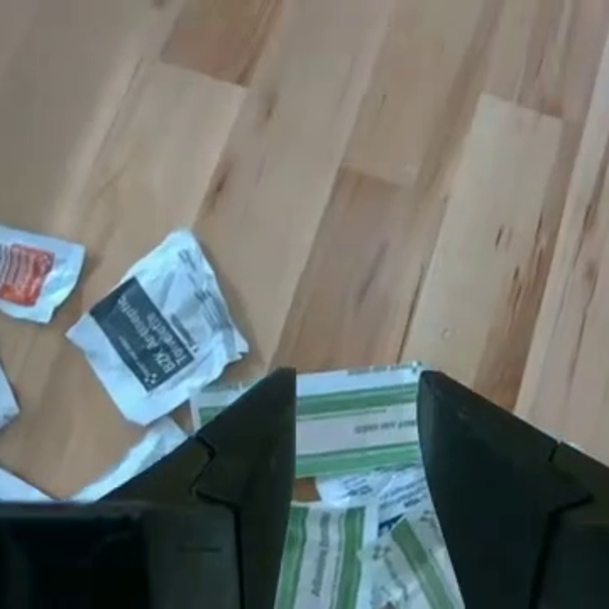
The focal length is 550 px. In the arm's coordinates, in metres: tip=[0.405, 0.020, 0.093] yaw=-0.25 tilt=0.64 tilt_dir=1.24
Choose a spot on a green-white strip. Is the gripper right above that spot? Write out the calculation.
Green-white strip: at (352, 425)
Going straight down, the gripper lands at: (329, 434)
Error right in the image ≈ 0.008 m
Error up in the image ≈ 0.003 m
Image right, in the arm's axes = (cos(yaw), sin(yaw)) = (cos(-0.25), sin(-0.25)) = (0.969, -0.247)
Image up, in the arm's axes = (-sin(yaw), cos(yaw)) = (0.247, 0.969)
Move = error right × image right + error up × image up = 0.008 × (0.969, -0.247) + 0.003 × (0.247, 0.969) = (0.008, 0.001) m
New position = tip + move = (0.405, 0.020) + (0.008, 0.001) = (0.413, 0.021) m
Distance to move = √(0.008² + 0.001²) = 0.008 m
Lined up (within 0.02 m)? 0.008 < 0.02, so yes
